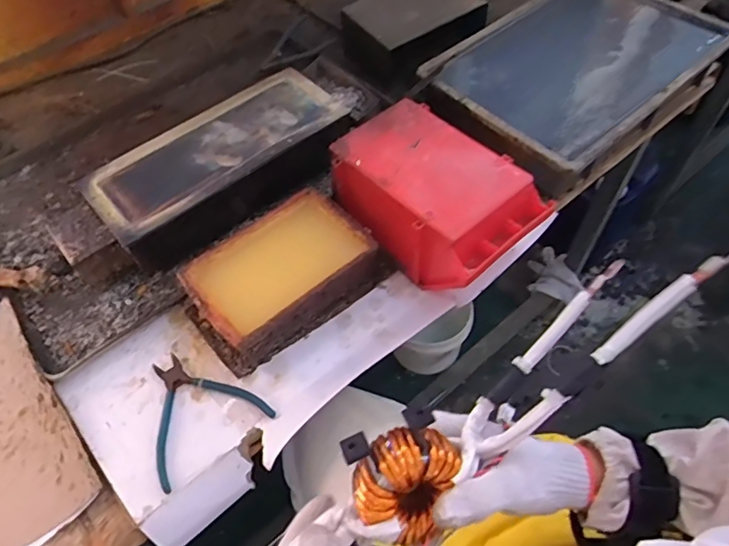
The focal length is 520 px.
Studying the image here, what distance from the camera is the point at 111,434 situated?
55.9 centimetres

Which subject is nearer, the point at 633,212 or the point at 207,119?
the point at 207,119

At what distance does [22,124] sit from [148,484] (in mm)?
681

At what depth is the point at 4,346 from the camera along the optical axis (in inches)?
24.90

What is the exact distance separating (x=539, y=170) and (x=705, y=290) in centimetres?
118.2

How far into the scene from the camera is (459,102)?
2.498ft

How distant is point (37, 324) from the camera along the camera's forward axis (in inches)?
25.16

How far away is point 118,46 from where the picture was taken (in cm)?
101.8

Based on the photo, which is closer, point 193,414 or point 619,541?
point 619,541

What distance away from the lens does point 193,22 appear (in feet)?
3.357

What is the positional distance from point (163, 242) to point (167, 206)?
0.051 meters

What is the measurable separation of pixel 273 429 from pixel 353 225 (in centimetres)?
24.8

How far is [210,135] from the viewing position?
69.7cm

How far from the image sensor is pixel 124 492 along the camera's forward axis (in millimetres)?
522

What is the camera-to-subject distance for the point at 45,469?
559mm

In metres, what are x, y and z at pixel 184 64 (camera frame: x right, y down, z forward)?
(-0.310, -0.360, 0.902)

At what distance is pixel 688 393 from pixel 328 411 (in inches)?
49.59

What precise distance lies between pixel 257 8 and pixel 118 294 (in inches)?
27.27

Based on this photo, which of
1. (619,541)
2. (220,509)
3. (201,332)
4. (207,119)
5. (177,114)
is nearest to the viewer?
(619,541)

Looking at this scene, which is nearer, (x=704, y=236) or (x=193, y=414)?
(x=193, y=414)

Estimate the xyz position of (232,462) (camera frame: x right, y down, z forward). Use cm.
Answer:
(-13.8, 19.7, 54.6)

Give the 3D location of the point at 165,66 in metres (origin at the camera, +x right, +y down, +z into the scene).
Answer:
(-0.349, -0.360, 0.915)

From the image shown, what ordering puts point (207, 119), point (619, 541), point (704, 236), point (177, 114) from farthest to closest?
point (704, 236)
point (177, 114)
point (207, 119)
point (619, 541)
